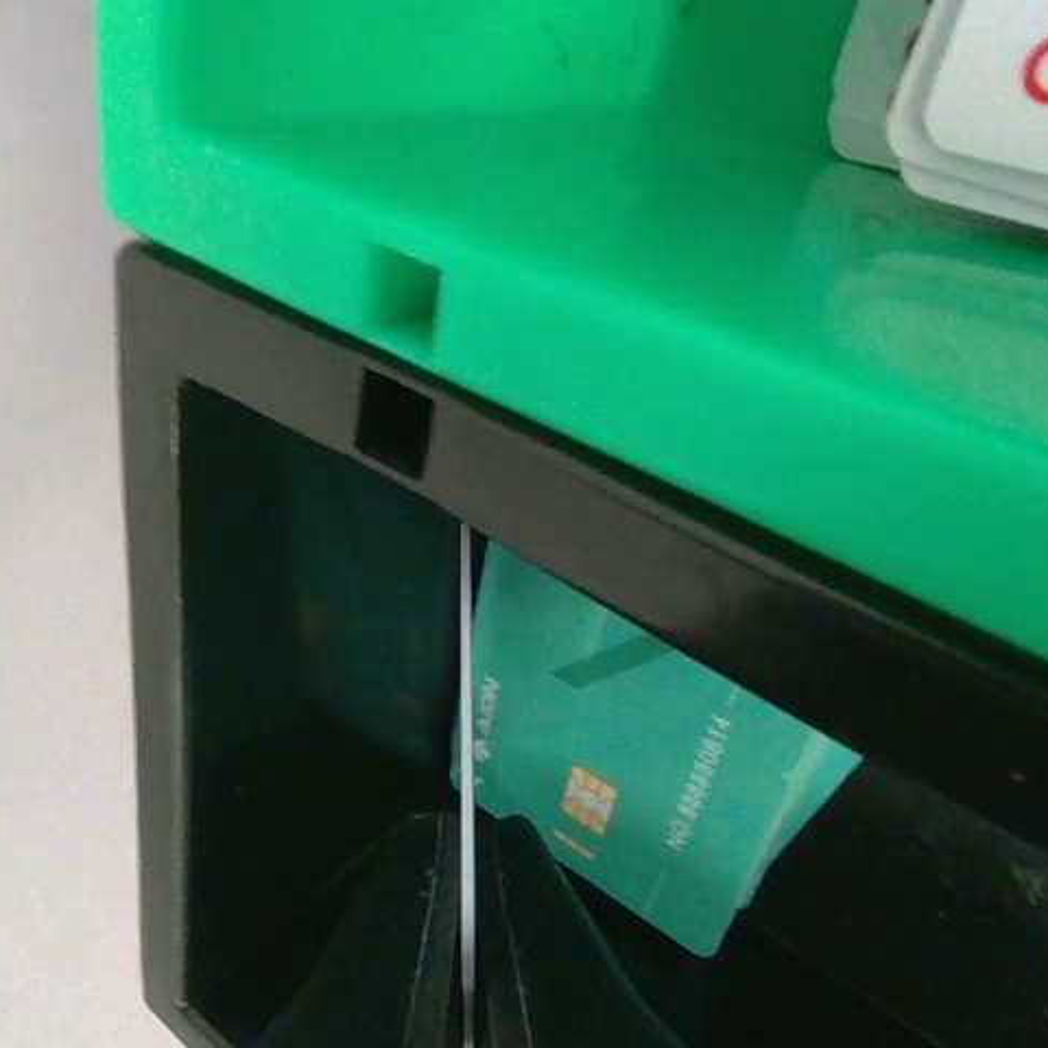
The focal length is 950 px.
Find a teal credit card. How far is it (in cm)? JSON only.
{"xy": [664, 776], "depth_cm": 14.5}
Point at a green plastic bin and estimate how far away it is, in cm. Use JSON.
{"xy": [529, 184], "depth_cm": 7.7}
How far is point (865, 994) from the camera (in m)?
0.154
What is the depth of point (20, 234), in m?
0.215
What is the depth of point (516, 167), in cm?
8.1
